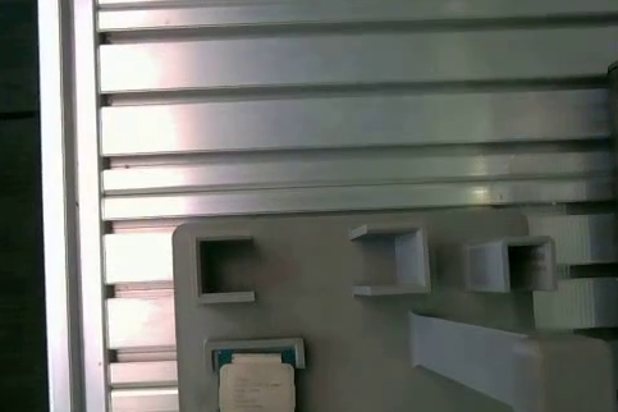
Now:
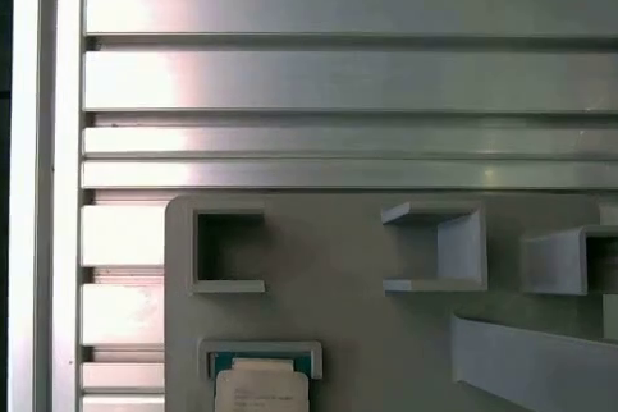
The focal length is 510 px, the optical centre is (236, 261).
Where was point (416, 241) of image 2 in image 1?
[379, 252]
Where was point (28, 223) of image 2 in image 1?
[60, 250]
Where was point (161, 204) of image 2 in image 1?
[169, 230]
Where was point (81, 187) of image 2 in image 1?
[102, 219]
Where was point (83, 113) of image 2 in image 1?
[101, 158]
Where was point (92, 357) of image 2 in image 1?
[117, 358]
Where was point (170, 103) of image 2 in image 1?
[174, 147]
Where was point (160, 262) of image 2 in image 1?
[170, 278]
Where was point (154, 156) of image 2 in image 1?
[161, 191]
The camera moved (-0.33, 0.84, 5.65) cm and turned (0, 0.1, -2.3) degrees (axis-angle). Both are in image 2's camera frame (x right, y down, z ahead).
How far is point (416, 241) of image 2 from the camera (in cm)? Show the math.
In image 1: (379, 252)
Lens distortion: small
Corrected for the turn = (379, 252) rotated by (0, -0.1, 2.3) degrees = (378, 258)
Shift in x = 378 - 416 = -38 px
Pixels from centre = 378 - 236 = 142 px
Depth = (focal length * move right - pixels from centre * move ahead) / shift = (510 * (-0.33) - 142 * 5.65) / (-38) = (-168.3 - 802.3) / (-38) = -970.6 / (-38) = 25.5 cm
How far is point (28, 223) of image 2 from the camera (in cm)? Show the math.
In image 1: (60, 250)
Lens distortion: small
Corrected for the turn = (60, 250) rotated by (0, -0.1, 2.3) degrees = (60, 243)
Shift in x = 60 - 28 = 32 px
Pixels from centre = 60 - 236 = -176 px
Depth = (focal length * move right - pixels from centre * move ahead) / shift = (510 * (-0.33) - (-176) * 5.65) / 32 = (-168.3 - (-994.4)) / 32 = 826.1 / 32 = 25.8 cm
